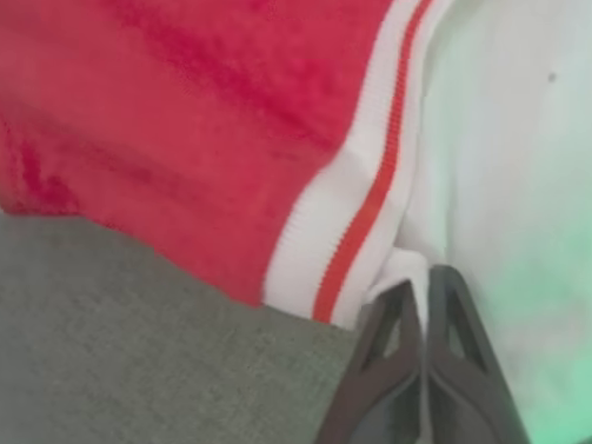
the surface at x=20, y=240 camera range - 0.164 m.
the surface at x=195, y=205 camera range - 0.128 m.
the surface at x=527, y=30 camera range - 0.105 m.
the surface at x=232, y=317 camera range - 0.143 m.
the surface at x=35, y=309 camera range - 0.164 m.
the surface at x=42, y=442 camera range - 0.168 m.
